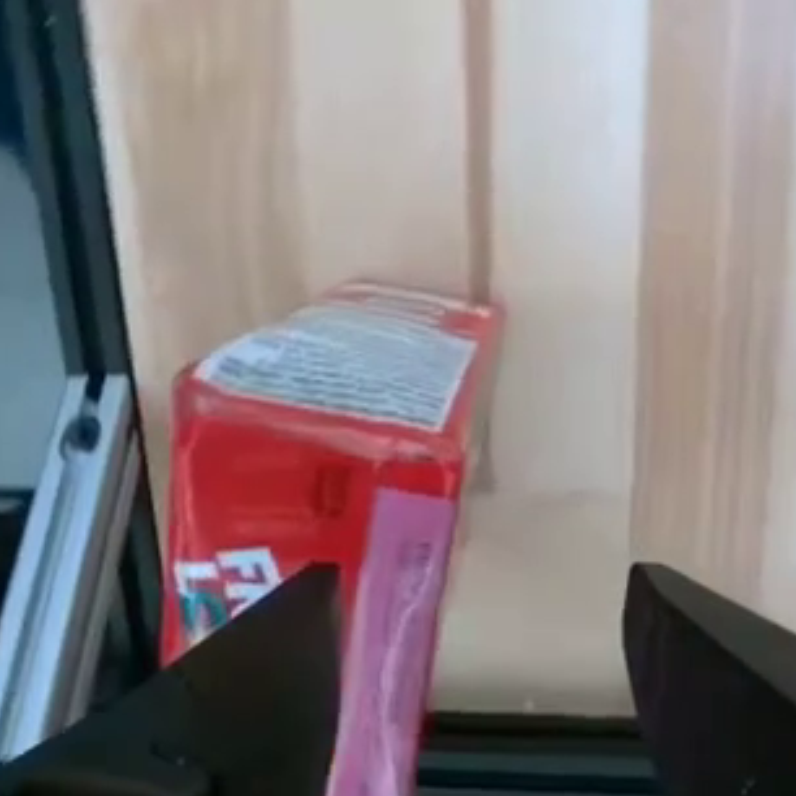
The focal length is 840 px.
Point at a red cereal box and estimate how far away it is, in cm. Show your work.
Pixel: (321, 505)
Endpoints: (170, 526), (446, 577)
Span in pixels = sqrt((446 - 170)^2 + (577 - 526)^2) = 281 px
Real span ≈ 4.1 cm
Depth = focal length * real span / span in pixels = 840 * 4.1 / 281 = 12.3 cm
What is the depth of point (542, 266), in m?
0.20
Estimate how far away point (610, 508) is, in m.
0.22
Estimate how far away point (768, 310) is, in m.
0.20
